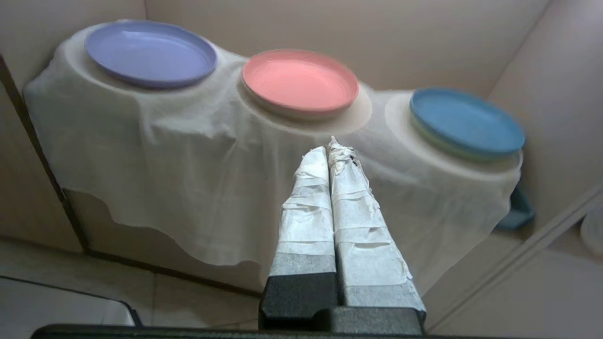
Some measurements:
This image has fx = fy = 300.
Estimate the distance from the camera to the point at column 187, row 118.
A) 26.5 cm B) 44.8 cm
B)

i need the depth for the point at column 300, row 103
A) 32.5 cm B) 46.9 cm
B)

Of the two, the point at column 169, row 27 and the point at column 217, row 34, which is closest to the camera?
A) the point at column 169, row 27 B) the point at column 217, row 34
A)

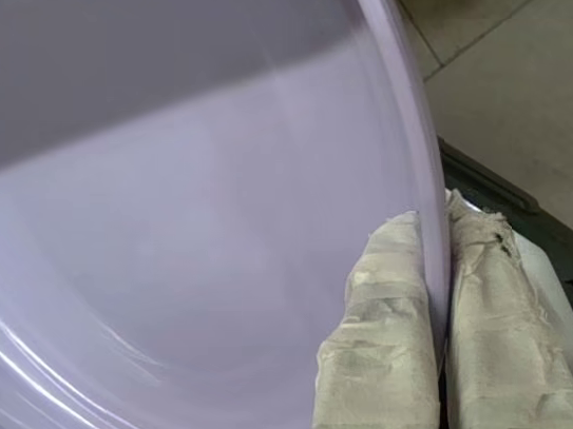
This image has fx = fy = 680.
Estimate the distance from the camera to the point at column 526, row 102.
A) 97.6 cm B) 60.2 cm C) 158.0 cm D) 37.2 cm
B)

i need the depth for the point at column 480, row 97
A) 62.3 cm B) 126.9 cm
A)

